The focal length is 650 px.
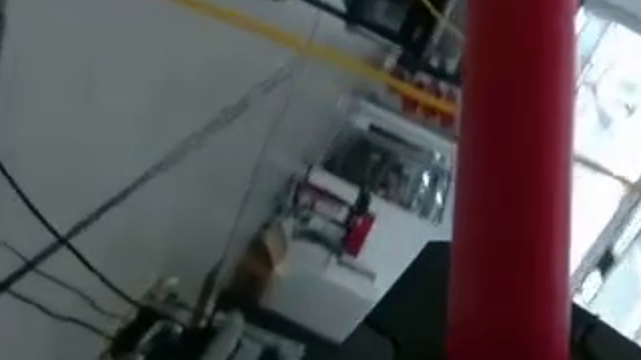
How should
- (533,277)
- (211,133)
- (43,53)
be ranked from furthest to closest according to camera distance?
(211,133) > (43,53) > (533,277)

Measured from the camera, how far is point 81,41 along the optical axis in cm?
217.0

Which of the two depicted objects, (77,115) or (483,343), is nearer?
(483,343)

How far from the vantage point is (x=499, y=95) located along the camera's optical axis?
62 mm

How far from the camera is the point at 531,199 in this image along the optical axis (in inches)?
2.34

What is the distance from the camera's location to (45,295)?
2813 millimetres

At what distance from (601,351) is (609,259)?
4410mm

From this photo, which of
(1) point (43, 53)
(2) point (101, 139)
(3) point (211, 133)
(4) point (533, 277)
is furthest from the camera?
(3) point (211, 133)

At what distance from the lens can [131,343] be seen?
4156mm

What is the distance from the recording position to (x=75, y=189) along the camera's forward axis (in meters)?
2.633

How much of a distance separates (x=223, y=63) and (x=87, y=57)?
132.2cm

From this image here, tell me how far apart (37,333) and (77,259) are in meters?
0.354

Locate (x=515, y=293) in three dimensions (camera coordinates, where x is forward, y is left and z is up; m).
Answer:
(0.059, -0.018, -0.010)

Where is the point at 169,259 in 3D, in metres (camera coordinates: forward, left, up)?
(4.191, 0.926, -0.490)

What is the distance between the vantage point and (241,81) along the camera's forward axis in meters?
3.982

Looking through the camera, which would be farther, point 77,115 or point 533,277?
point 77,115

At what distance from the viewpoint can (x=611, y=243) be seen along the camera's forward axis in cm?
404.3

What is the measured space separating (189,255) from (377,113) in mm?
2282

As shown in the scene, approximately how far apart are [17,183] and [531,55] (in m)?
2.382

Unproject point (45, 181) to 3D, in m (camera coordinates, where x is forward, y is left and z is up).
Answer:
(2.384, 0.953, -0.002)

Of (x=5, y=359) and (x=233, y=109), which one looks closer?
(x=5, y=359)

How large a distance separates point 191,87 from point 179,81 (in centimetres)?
17.7

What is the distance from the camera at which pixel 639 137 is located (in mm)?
3785
